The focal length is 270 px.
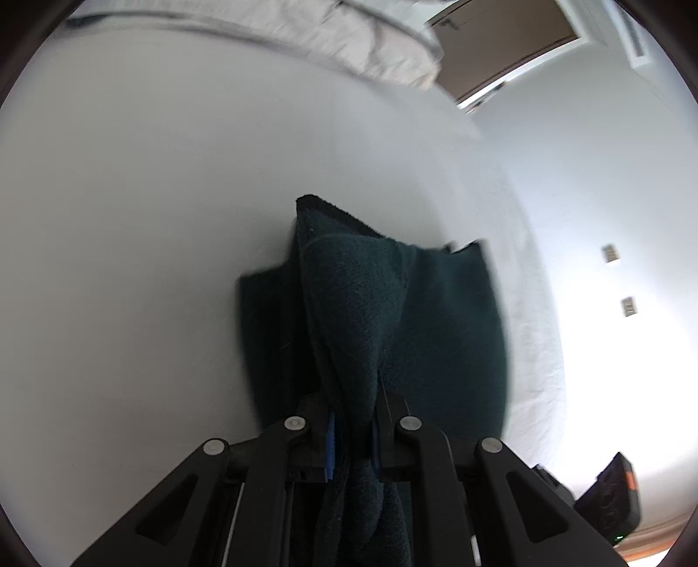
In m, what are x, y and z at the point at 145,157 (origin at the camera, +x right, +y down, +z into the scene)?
(-0.117, -0.083, 0.103)

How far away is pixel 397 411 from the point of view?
0.294ft

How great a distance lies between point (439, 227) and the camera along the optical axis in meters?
0.278

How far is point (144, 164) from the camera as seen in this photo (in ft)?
0.335

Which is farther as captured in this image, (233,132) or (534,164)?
(534,164)

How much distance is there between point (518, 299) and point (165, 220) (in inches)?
19.11

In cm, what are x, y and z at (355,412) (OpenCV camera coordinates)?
(0.2, 3.9, 8.9)

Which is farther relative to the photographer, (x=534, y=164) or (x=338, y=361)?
(x=534, y=164)

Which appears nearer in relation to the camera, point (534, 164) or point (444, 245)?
point (444, 245)

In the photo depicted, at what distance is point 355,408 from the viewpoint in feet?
0.293

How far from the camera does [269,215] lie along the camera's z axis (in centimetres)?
14.7

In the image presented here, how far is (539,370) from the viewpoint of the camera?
39.3cm

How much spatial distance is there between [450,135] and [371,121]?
328 millimetres

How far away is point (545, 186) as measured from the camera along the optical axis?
1216 mm

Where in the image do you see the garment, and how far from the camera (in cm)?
(436, 327), 19.4 cm

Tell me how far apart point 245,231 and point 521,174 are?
6.257 ft

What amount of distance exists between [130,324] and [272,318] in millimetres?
69

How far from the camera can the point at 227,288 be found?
120mm
